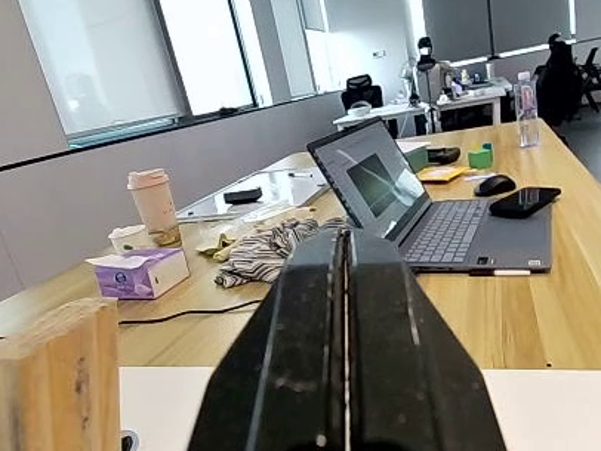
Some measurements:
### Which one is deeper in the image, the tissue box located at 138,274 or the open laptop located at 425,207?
The open laptop.

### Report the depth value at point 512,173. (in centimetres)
117.6 centimeters.

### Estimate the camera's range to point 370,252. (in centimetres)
8.2 centimeters.

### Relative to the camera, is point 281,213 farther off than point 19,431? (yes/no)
Yes.

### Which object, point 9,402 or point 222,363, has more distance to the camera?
Point 9,402.

